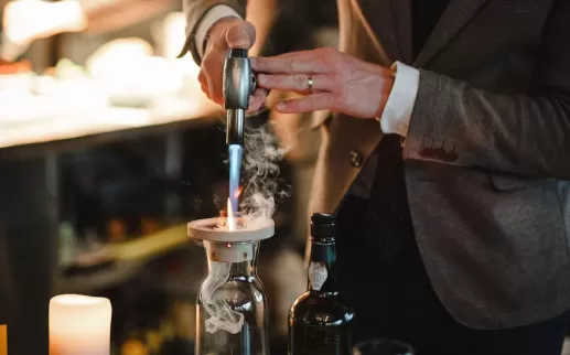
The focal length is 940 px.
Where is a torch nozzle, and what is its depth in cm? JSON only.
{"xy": [235, 127], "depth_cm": 120.0}
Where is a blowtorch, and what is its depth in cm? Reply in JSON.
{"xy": [237, 94], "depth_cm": 118.5}
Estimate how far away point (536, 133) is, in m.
1.327
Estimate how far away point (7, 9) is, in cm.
141.7
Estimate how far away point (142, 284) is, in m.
1.560
